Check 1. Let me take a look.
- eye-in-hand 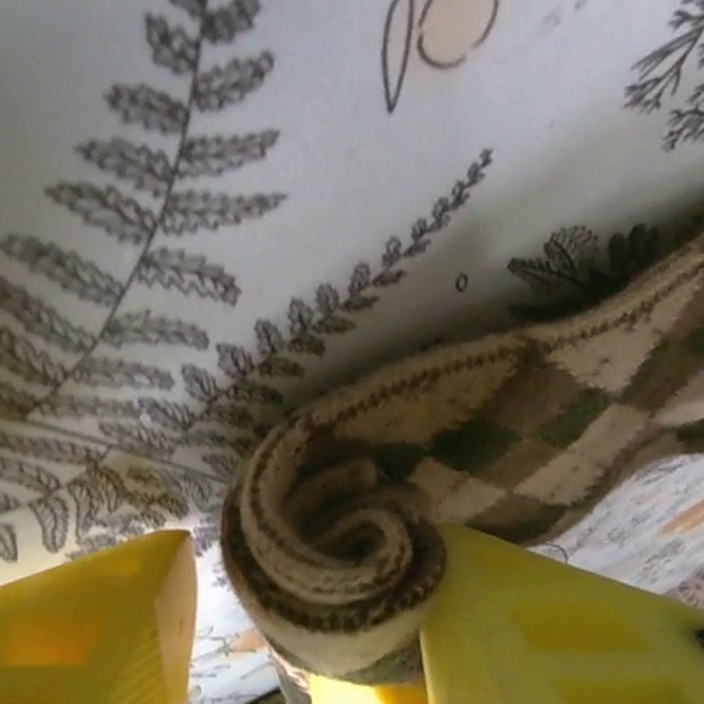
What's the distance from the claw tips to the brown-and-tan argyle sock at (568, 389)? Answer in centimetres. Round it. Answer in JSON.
{"result_cm": 4}
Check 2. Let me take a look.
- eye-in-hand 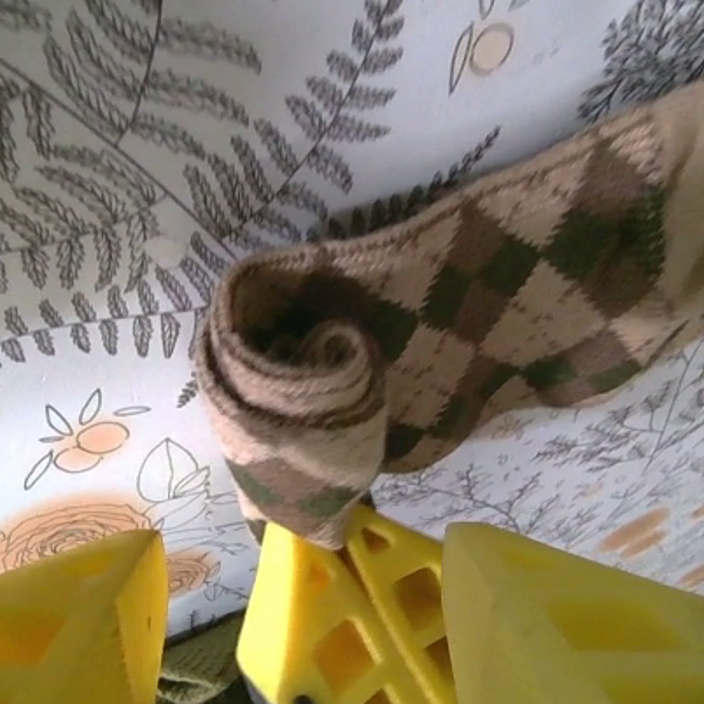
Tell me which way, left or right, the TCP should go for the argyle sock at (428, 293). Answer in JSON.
{"result": "right"}
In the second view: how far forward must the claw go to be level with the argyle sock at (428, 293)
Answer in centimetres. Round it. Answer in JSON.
{"result_cm": 4}
